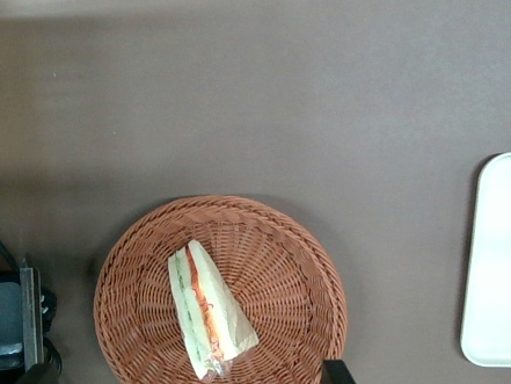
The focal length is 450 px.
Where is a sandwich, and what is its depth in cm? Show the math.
Location: (205, 312)
Opposite edges: (179, 324), (231, 294)
Size in the image = √((231 − 179)² + (324 − 294)²) = 60 px
Physical size ≈ 6.7 cm
Distance from the camera = focal length × physical size / size in the image = 450 × 6.7 / 60 = 50.2 cm
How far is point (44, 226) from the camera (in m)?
0.560
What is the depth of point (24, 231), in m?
0.563
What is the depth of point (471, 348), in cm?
56.0
